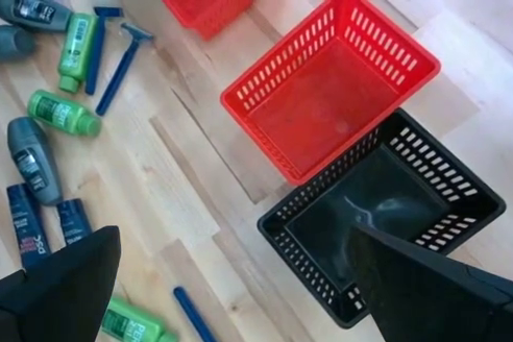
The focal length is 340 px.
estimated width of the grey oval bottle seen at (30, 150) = 4 centimetres
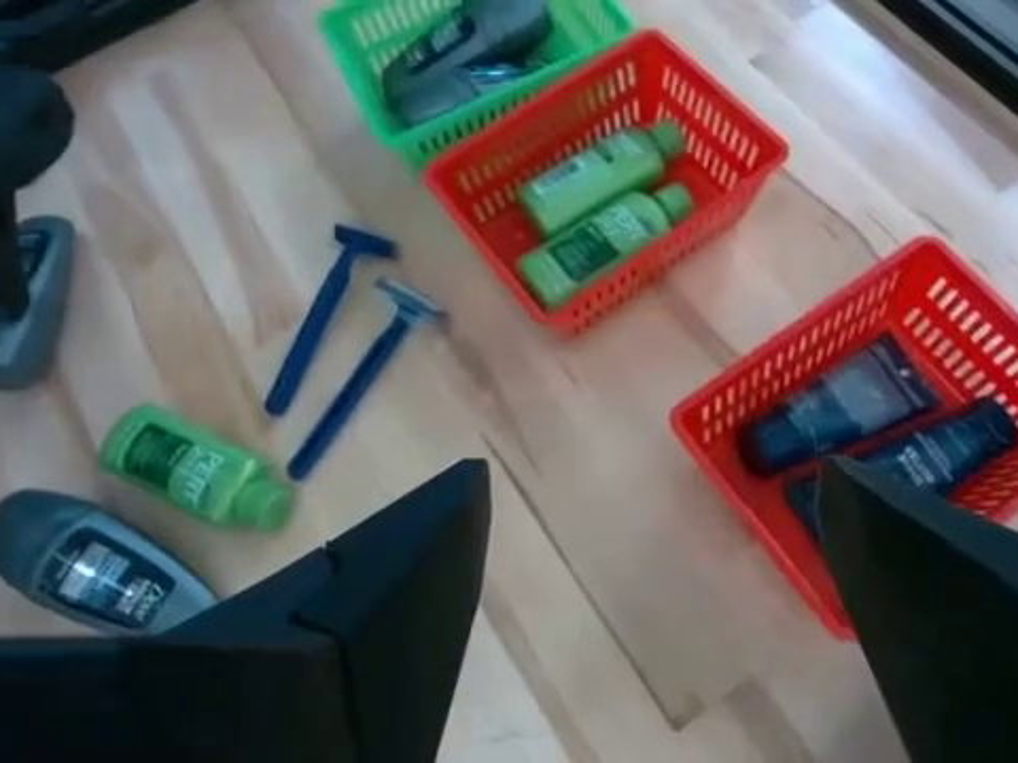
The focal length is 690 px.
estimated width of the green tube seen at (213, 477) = 4 centimetres
